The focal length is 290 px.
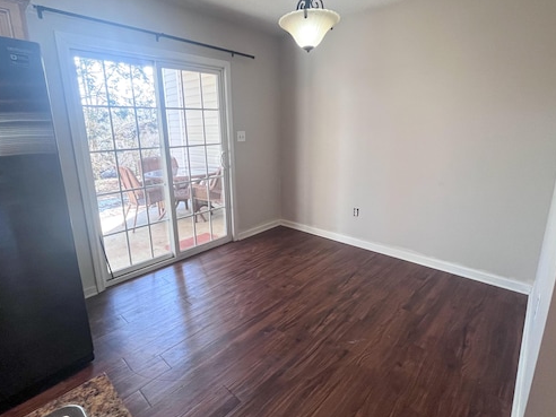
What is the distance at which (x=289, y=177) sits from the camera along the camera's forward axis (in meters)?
4.06

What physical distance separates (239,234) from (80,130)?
6.83ft

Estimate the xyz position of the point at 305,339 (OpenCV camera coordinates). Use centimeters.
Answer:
(18, 88, 201)

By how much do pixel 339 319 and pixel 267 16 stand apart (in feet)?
9.72

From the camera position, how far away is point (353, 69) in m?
3.12

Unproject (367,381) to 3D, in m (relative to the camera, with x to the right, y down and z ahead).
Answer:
(0.50, 0.97, 1.71)

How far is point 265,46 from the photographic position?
11.5 feet

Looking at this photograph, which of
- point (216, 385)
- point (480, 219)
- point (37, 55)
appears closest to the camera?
point (37, 55)

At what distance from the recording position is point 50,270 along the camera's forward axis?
4.92 feet

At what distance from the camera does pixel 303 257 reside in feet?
10.7

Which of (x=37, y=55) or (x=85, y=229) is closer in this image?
(x=37, y=55)

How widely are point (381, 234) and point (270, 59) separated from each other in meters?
2.54

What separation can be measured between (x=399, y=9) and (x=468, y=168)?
1.62 meters

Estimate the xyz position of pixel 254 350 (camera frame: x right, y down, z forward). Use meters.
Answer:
(-0.15, 0.91, 1.90)

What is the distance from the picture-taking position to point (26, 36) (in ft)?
4.85

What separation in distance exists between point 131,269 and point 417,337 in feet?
8.20

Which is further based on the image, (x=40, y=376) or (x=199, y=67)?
(x=199, y=67)

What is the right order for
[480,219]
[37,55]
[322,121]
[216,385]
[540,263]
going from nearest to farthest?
1. [37,55]
2. [216,385]
3. [540,263]
4. [480,219]
5. [322,121]

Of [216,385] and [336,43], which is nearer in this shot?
[216,385]

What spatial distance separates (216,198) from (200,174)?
0.37m

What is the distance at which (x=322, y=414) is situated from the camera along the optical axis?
59.7 inches

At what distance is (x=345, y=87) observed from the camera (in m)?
3.22

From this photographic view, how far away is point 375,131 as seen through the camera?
312cm
